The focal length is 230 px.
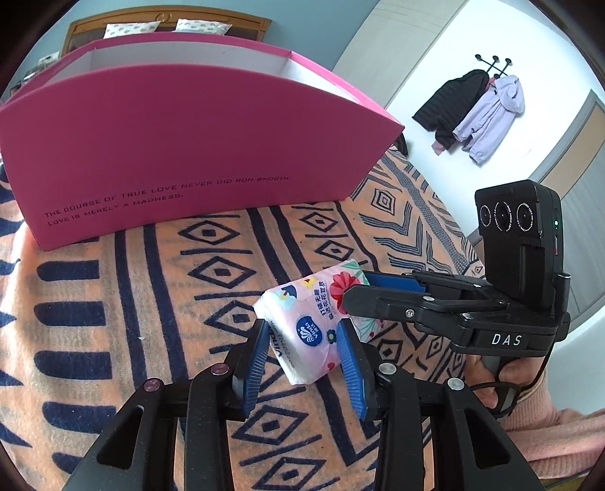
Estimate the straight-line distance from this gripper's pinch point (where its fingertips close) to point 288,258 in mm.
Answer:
59

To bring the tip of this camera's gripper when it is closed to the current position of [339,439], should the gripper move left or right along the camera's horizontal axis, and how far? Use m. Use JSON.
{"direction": "right", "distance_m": 0.022}

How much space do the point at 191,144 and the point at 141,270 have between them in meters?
0.079

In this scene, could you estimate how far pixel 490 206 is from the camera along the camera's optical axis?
13.3 centimetres

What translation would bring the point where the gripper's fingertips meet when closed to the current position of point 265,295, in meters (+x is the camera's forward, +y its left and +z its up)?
(-0.014, 0.019, 0.020)

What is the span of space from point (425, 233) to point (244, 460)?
1.127ft

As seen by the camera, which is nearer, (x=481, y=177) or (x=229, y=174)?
(x=229, y=174)

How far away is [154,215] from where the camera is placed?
12.8 centimetres

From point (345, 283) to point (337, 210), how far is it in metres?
0.114

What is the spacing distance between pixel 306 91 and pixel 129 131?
95 mm

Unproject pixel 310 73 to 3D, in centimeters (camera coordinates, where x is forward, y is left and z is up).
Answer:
(22.9, -0.9, 25.6)

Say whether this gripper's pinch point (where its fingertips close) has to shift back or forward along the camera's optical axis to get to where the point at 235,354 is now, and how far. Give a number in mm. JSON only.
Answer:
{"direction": "back", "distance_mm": 42}

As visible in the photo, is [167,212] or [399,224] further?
[399,224]

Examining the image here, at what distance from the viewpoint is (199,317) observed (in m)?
0.120

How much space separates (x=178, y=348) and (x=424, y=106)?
6.086 feet

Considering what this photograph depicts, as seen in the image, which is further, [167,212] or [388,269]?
[388,269]

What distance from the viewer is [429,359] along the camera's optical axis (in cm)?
17.7

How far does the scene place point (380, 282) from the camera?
0.162m

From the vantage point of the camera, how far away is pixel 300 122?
0.124m

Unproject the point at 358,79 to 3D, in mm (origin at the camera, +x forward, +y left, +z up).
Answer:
(1573, -498, 1705)

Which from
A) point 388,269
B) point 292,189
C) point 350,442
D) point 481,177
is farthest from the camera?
point 481,177

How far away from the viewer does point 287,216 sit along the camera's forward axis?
195 millimetres

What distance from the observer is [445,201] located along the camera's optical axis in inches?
51.70

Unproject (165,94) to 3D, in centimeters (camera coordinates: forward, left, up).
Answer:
(6.8, 6.1, 7.6)

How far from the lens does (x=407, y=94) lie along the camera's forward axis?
1.298m

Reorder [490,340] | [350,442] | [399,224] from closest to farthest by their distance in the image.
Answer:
[490,340] → [350,442] → [399,224]

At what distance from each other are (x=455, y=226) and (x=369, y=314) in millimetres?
402
